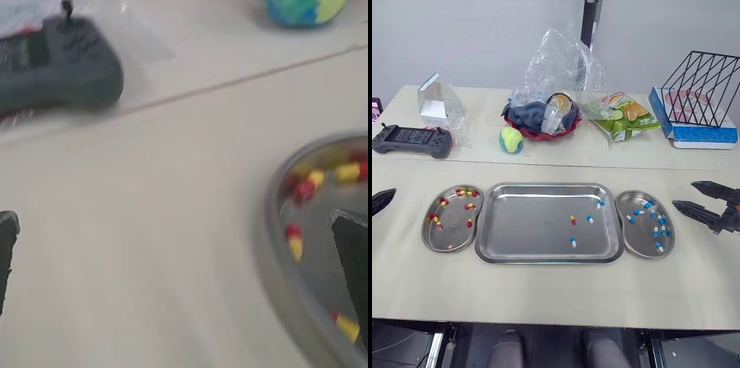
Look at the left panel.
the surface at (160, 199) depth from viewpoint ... 254 millimeters
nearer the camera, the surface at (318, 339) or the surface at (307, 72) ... the surface at (318, 339)
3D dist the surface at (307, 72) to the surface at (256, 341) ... 220 millimeters
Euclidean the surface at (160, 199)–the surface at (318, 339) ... 106 millimeters
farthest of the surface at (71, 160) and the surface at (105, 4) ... the surface at (105, 4)
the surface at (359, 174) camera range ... 262 millimeters
